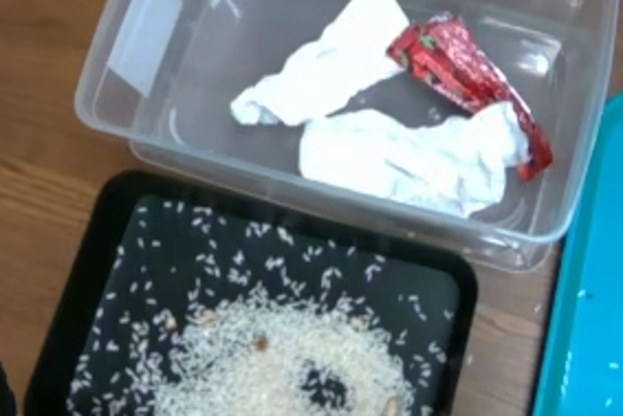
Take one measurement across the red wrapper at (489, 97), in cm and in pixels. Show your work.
Actual size ≈ 13.3 cm
Endpoints: (411, 25), (552, 156)
Size in the image = √((552 - 411)² + (156 - 25)²) = 192 px
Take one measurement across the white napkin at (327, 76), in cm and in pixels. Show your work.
Actual size ≈ 12.8 cm
Endpoints: (273, 123), (402, 13)
Size in the image = √((402 - 273)² + (123 - 13)²) = 170 px
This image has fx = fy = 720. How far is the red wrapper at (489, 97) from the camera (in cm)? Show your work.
Distance = focal length × actual size / size in the image = 720 × 13.3 / 192 = 49.9 cm
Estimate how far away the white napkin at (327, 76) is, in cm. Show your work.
Distance = focal length × actual size / size in the image = 720 × 12.8 / 170 = 54.2 cm
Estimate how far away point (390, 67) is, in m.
0.520
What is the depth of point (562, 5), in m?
0.498
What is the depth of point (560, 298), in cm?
48.1
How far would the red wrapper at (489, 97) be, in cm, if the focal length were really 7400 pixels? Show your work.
Distance = focal length × actual size / size in the image = 7400 × 13.3 / 192 = 512.6 cm
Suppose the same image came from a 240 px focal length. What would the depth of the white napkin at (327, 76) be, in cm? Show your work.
Distance = focal length × actual size / size in the image = 240 × 12.8 / 170 = 18.1 cm
